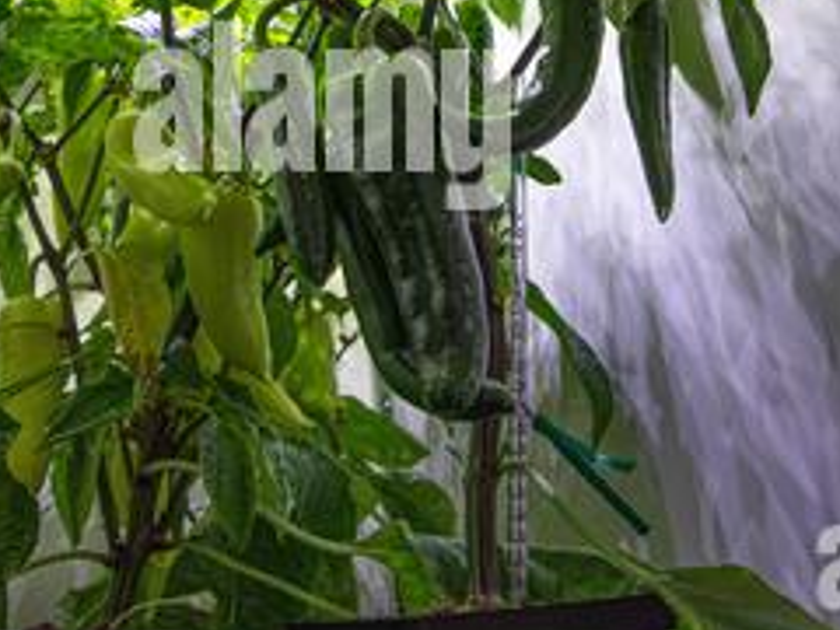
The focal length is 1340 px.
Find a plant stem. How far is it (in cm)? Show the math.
Location: (488, 446)
Endpoints: (484, 218), (484, 603)
Apparent size = 603 - 218 = 385 px
Actual size ≈ 15.2 cm
Depth = focal length * actual size / apparent size = 1340 * 15.2 / 385 = 52.9 cm
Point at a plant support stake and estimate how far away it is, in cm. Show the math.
Location: (519, 397)
Endpoints: (519, 159), (519, 607)
Apparent size = 607 - 159 = 448 px
Actual size ≈ 17.5 cm
Depth = focal length * actual size / apparent size = 1340 * 17.5 / 448 = 52.3 cm
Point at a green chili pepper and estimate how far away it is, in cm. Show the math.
Location: (29, 379)
Endpoints: (29, 295), (29, 488)
Apparent size = 488 - 295 = 193 px
Actual size ≈ 8.5 cm
Depth = focal length * actual size / apparent size = 1340 * 8.5 / 193 = 59.0 cm
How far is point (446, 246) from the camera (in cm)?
50.6
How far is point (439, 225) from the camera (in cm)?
50.9
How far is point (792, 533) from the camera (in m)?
0.650
